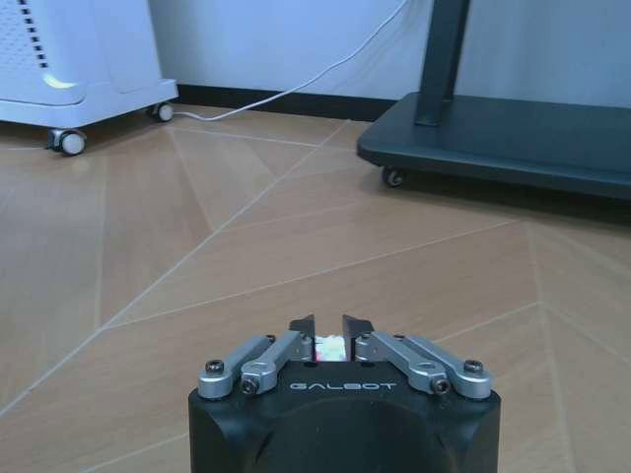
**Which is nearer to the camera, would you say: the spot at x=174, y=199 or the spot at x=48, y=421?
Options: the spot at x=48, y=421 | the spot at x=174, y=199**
the spot at x=48, y=421

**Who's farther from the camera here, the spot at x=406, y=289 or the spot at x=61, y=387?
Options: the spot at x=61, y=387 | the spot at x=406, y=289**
the spot at x=406, y=289

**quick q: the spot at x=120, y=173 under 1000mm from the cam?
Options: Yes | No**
Yes

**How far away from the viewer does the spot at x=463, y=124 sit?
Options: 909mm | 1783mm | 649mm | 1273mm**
649mm

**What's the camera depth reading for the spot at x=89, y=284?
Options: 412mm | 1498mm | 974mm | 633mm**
412mm

